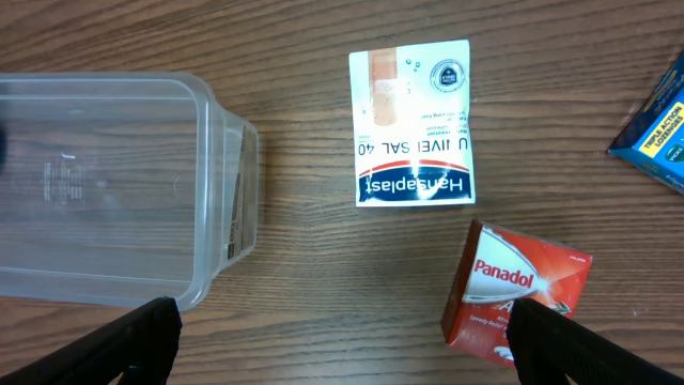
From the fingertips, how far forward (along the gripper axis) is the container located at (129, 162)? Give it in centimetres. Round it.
22 centimetres more.

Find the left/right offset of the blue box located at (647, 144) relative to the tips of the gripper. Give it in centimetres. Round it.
It's 19 centimetres to the right.

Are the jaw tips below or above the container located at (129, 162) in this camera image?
In the camera image, the jaw tips are below the container located at (129, 162).

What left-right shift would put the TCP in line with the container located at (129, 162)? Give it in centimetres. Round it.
For the container located at (129, 162): 19 centimetres to the left.

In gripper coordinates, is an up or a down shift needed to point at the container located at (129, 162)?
For pointing at the container located at (129, 162), the required vertical shift in gripper coordinates is down.

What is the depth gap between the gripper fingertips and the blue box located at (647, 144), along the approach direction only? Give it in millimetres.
133 millimetres in the pointing direction.

